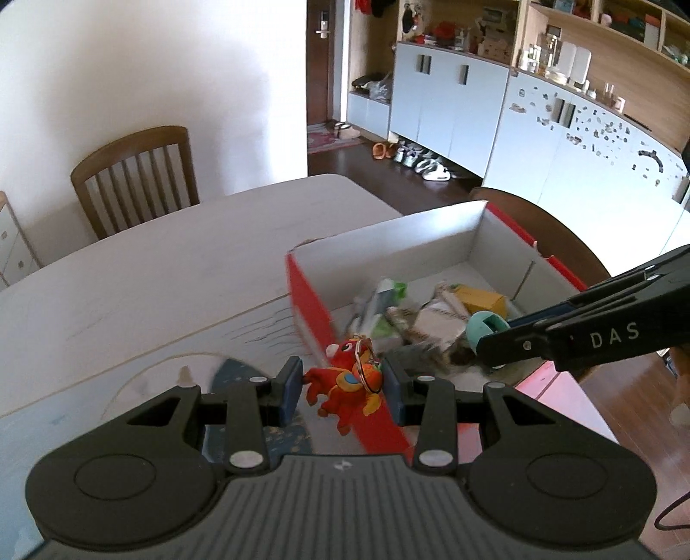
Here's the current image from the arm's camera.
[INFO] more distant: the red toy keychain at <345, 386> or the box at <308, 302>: box
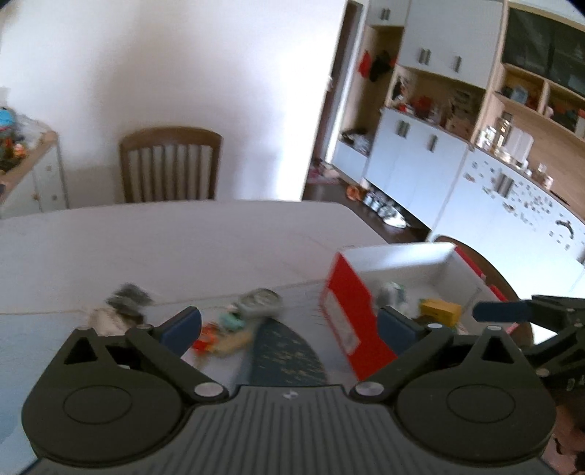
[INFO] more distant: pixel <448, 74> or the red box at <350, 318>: pixel <448, 74>
